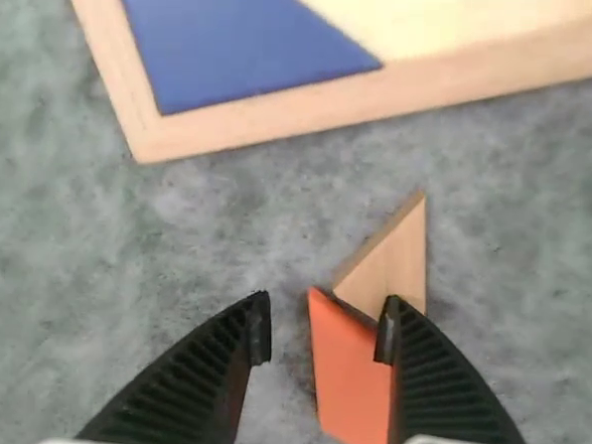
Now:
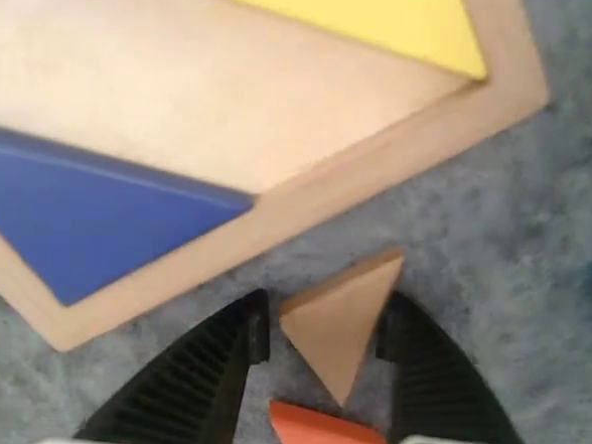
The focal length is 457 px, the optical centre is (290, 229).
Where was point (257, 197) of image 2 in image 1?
[389, 60]
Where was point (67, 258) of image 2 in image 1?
[182, 61]
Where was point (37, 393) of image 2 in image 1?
[90, 204]
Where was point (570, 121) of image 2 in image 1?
out of view
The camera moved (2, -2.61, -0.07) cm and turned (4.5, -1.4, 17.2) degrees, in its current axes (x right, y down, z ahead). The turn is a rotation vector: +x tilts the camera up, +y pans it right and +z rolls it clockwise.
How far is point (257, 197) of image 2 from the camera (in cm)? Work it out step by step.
Match in image 1: (389, 60)
Lens distortion: small
Without the rotation = (389, 60) rotated by (-4.5, 1.4, -17.2) degrees = (350, 76)
Parallax in y = 76 - 197 = -121 px
Pixels from centre = 76 - 229 = -153 px
Depth = (focal length · move down - pixels from centre · move ahead) / parallax = (457 · (-2.61) - (-153) · (-0.07)) / (-121) = (-1192.77 - 10.71) / (-121) = -1203.48 / (-121) = 9.9 cm
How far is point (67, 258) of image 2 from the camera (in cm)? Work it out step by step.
Match in image 1: (182, 61)
Lens distortion: small
Without the rotation = (182, 61) rotated by (-4.5, 1.4, -17.2) degrees = (158, 137)
Parallax in y = 137 - 258 = -121 px
Pixels from centre = 137 - 229 = -92 px
Depth = (focal length · move down - pixels from centre · move ahead) / parallax = (457 · (-2.61) - (-92) · (-0.07)) / (-121) = (-1192.77 - 6.44) / (-121) = -1199.21 / (-121) = 9.9 cm
